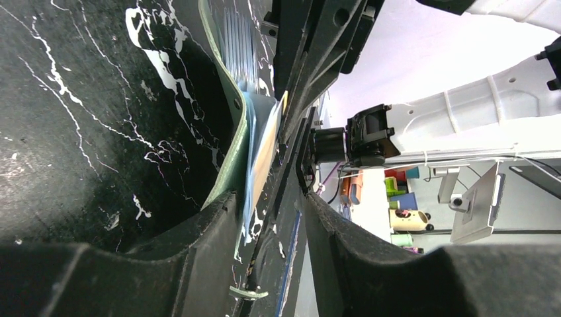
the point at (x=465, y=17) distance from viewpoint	22.9 inches
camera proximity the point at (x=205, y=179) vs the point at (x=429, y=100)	the point at (x=205, y=179)
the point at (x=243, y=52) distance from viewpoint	11.1 inches
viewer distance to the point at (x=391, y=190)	124.9 inches
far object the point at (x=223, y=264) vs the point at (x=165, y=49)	the point at (x=165, y=49)
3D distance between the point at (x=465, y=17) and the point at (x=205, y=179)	25.9 inches
